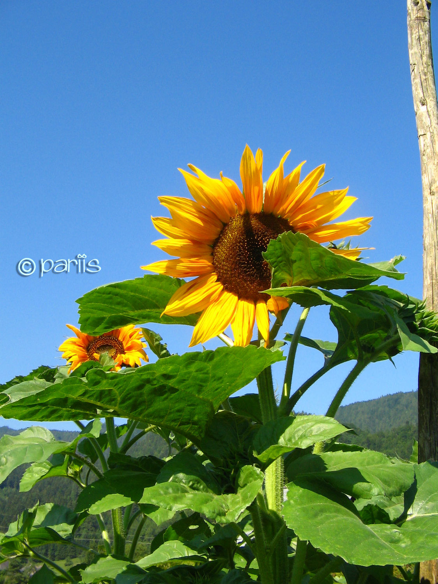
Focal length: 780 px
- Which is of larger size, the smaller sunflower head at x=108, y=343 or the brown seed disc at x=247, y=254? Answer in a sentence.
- That's the smaller sunflower head.
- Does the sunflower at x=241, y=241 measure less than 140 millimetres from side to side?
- No
